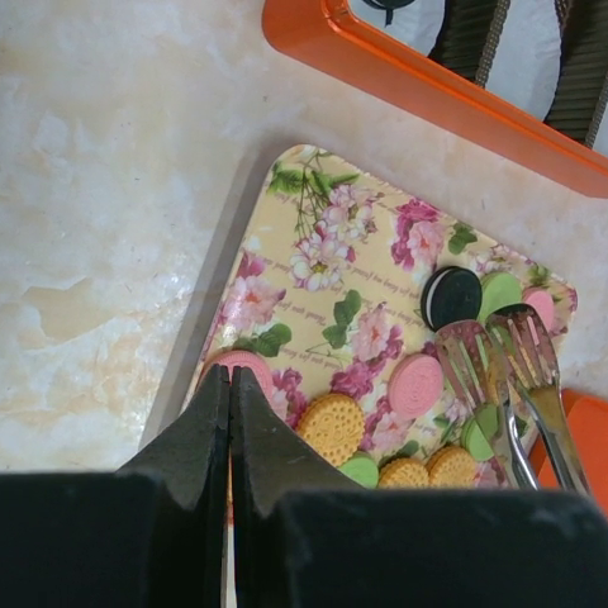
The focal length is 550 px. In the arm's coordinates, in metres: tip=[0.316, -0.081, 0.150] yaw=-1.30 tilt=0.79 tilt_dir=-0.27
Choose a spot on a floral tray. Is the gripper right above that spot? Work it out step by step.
Floral tray: at (346, 243)
Where the gripper would land: (103, 291)
Gap right in the picture ≈ 0.142 m
Gap up in the picture ≈ 0.018 m
Picture right, in the arm's axes = (cos(yaw), sin(yaw)) = (cos(-1.30), sin(-1.30)) = (0.267, -0.964)
Picture up, in the arm's axes = (-sin(yaw), cos(yaw)) = (0.964, 0.267)
Move = gap right × picture right + gap up × picture up = 0.142 × (0.267, -0.964) + 0.018 × (0.964, 0.267) = (0.055, -0.132) m
New position = tip + move = (0.316, -0.081) + (0.055, -0.132) = (0.371, -0.213) m
Distance to move = √(0.055² + (-0.132)²) = 0.143 m
Lined up (within 0.02 m)? 0.143 ≥ 0.02, so no
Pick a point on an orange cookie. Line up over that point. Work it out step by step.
Orange cookie: at (331, 421)
Where the gripper would land: (103, 291)
Gap right in the picture ≈ 0.131 m
Gap up in the picture ≈ -0.088 m
Picture right, in the arm's axes = (cos(yaw), sin(yaw)) = (cos(-1.30), sin(-1.30)) = (0.267, -0.964)
Picture up, in the arm's axes = (-sin(yaw), cos(yaw)) = (0.964, 0.267)
Move = gap right × picture right + gap up × picture up = 0.131 × (0.267, -0.964) + (-0.088) × (0.964, 0.267) = (-0.050, -0.150) m
New position = tip + move = (0.316, -0.081) + (-0.050, -0.150) = (0.266, -0.231) m
Distance to move = √((-0.050)² + (-0.150)²) = 0.158 m
Lined up already (within 0.02 m)? 0.158 ≥ 0.02, so no
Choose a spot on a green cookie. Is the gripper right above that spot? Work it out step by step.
Green cookie: at (361, 462)
Where the gripper would land: (103, 291)
Gap right in the picture ≈ 0.162 m
Gap up in the picture ≈ -0.126 m
Picture right, in the arm's axes = (cos(yaw), sin(yaw)) = (cos(-1.30), sin(-1.30)) = (0.267, -0.964)
Picture up, in the arm's axes = (-sin(yaw), cos(yaw)) = (0.964, 0.267)
Move = gap right × picture right + gap up × picture up = 0.162 × (0.267, -0.964) + (-0.126) × (0.964, 0.267) = (-0.078, -0.190) m
New position = tip + move = (0.316, -0.081) + (-0.078, -0.190) = (0.238, -0.271) m
Distance to move = √((-0.078)² + (-0.190)²) = 0.205 m
Lined up (within 0.02 m)? 0.205 ≥ 0.02, so no
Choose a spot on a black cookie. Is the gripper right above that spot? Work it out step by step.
Black cookie: at (451, 300)
Where the gripper would land: (103, 291)
Gap right in the picture ≈ 0.221 m
Gap up in the picture ≈ -0.021 m
Picture right, in the arm's axes = (cos(yaw), sin(yaw)) = (cos(-1.30), sin(-1.30)) = (0.267, -0.964)
Picture up, in the arm's axes = (-sin(yaw), cos(yaw)) = (0.964, 0.267)
Move = gap right × picture right + gap up × picture up = 0.221 × (0.267, -0.964) + (-0.021) × (0.964, 0.267) = (0.039, -0.219) m
New position = tip + move = (0.316, -0.081) + (0.039, -0.219) = (0.355, -0.300) m
Distance to move = √(0.039² + (-0.219)²) = 0.222 m
Lined up (within 0.02 m)? 0.222 ≥ 0.02, so no
